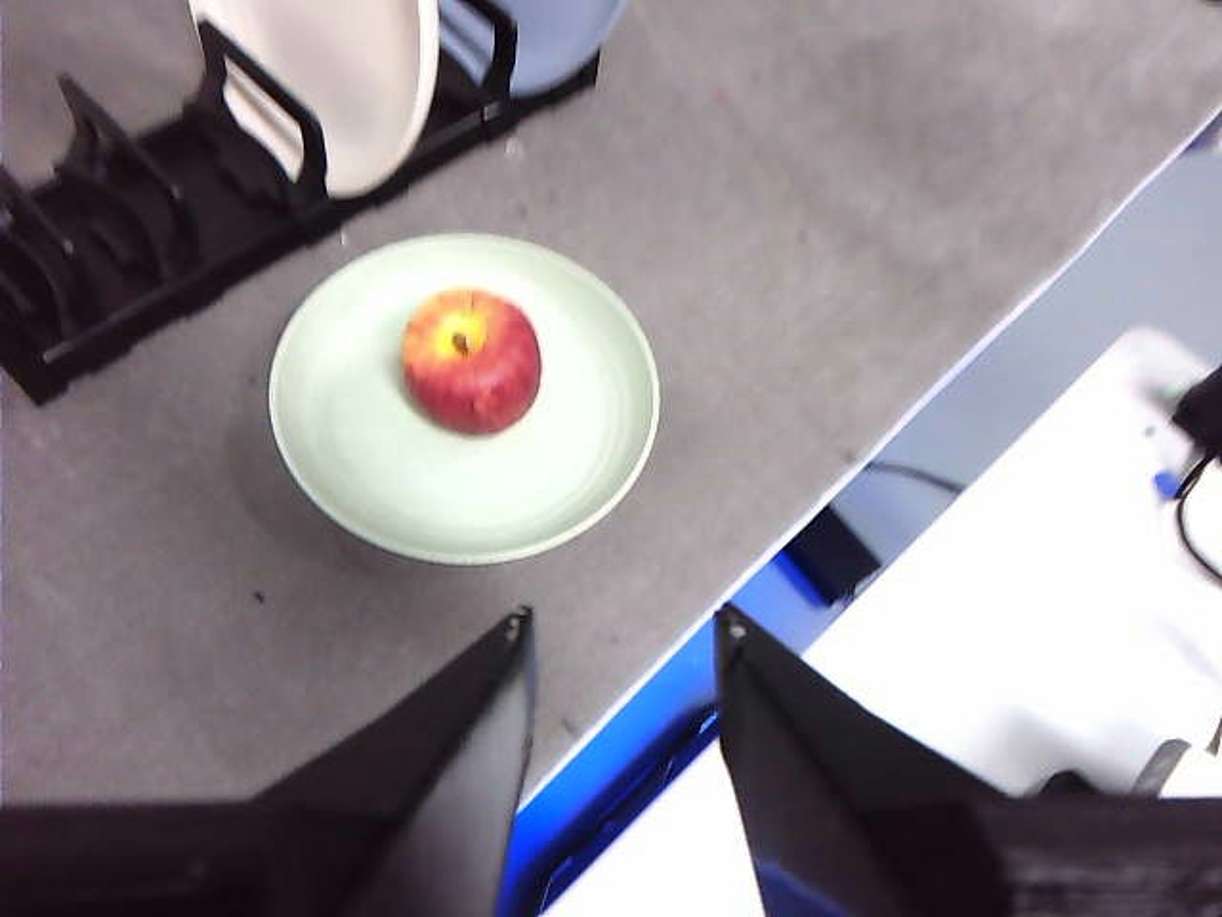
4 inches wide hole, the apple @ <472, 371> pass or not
Yes

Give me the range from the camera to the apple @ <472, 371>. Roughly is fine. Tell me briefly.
From where the picture was taken, the apple @ <472, 371> is about 17 inches away.

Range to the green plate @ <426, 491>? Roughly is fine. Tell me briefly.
From the viewpoint of this photo, the green plate @ <426, 491> is 18 inches away.

